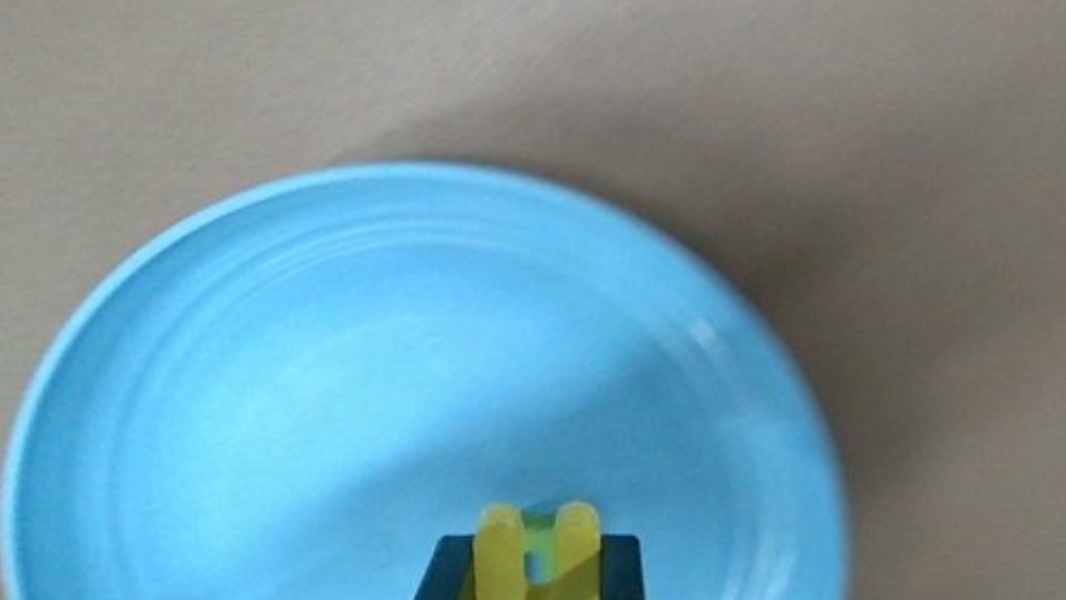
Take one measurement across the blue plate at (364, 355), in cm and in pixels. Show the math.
Real size ≈ 18.2 cm
Edge pixels: (7, 461), (807, 397)
Size in pixels = √((807 - 7)² + (461 - 397)²) = 803 px
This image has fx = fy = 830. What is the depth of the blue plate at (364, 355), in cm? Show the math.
Depth = focal length × real size / size in pixels = 830 × 18.2 / 803 = 18.8 cm
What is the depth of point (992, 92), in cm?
19.3
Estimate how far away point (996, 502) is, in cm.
21.7
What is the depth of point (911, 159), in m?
0.197
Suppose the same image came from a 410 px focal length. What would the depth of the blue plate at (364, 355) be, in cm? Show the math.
Depth = focal length × real size / size in pixels = 410 × 18.2 / 803 = 9.3 cm
